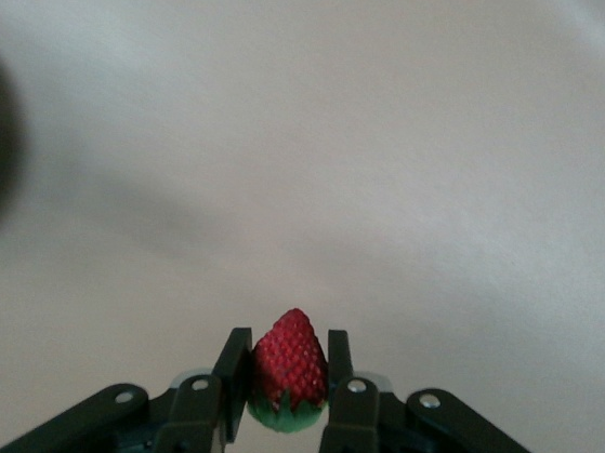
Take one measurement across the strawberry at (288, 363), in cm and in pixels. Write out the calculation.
Actual span ≈ 4.0 cm
Endpoints: (288, 310), (288, 432)
Apparent span = 432 - 310 = 122 px
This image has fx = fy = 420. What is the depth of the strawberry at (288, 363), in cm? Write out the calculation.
Depth = focal length × actual span / apparent span = 420 × 4.0 / 122 = 13.8 cm
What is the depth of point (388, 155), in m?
0.30
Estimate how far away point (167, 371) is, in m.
0.31
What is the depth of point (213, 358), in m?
0.31
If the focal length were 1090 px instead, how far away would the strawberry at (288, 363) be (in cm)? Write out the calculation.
Depth = focal length × actual span / apparent span = 1090 × 4.0 / 122 = 35.7 cm
